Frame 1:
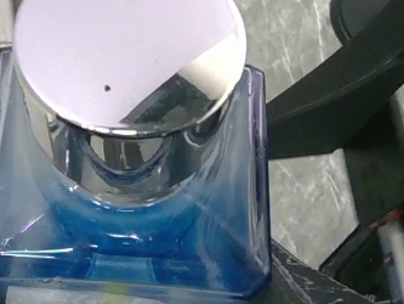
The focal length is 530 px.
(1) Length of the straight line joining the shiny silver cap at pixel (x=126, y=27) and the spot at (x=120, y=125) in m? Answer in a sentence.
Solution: The spot at (x=120, y=125) lies at a distance from the shiny silver cap at pixel (x=126, y=27) of about 0.015 m.
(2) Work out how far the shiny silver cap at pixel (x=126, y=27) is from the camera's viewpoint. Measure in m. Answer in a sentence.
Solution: The camera is separated from the shiny silver cap at pixel (x=126, y=27) by 0.075 m.
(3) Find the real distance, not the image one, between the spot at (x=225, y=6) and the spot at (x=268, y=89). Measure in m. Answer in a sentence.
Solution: The spot at (x=268, y=89) lies at a distance from the spot at (x=225, y=6) of about 0.460 m.
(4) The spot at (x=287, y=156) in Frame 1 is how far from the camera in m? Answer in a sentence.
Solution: The spot at (x=287, y=156) in Frame 1 sits 0.245 m from the camera.
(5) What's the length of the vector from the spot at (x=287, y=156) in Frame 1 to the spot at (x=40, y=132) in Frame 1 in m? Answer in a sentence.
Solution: From the spot at (x=287, y=156) in Frame 1 to the spot at (x=40, y=132) in Frame 1 it is 0.178 m.
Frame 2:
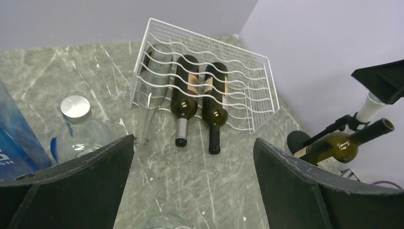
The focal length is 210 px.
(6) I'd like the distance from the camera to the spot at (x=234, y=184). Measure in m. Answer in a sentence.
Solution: From the lens, the spot at (x=234, y=184) is about 0.537 m away.
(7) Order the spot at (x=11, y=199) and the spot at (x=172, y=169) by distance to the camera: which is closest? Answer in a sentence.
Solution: Comparing the spot at (x=11, y=199) with the spot at (x=172, y=169), the nearer to the camera is the spot at (x=11, y=199).
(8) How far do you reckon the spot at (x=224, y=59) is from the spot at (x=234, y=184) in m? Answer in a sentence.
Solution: The real-world distance between the spot at (x=224, y=59) and the spot at (x=234, y=184) is approximately 0.486 m.
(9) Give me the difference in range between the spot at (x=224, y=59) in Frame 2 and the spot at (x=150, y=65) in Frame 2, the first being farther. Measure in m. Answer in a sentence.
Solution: The front-to-back separation from the spot at (x=150, y=65) in Frame 2 back to the spot at (x=224, y=59) in Frame 2 is 0.287 m.
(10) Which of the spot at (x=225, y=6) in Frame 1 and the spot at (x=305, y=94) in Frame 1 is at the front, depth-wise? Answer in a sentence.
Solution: In the depth comparison of the spot at (x=225, y=6) in Frame 1 and the spot at (x=305, y=94) in Frame 1, the closer one is the spot at (x=225, y=6) in Frame 1.
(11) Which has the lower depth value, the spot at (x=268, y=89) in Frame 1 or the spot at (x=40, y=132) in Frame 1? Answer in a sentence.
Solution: Of the spot at (x=40, y=132) in Frame 1 and the spot at (x=268, y=89) in Frame 1, the one nearer the lens is the spot at (x=40, y=132) in Frame 1.
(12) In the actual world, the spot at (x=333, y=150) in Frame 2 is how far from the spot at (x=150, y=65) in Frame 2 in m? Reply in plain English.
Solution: Straight-line distance, the spot at (x=333, y=150) in Frame 2 to the spot at (x=150, y=65) in Frame 2: 0.481 m.
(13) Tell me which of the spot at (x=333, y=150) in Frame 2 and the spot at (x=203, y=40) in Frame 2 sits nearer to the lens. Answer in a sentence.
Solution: Comparing the spot at (x=333, y=150) in Frame 2 with the spot at (x=203, y=40) in Frame 2, the nearer to the camera is the spot at (x=333, y=150) in Frame 2.
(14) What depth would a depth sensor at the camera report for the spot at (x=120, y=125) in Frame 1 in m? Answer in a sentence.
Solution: The distance between the lens and the spot at (x=120, y=125) in Frame 1 is 0.070 m.
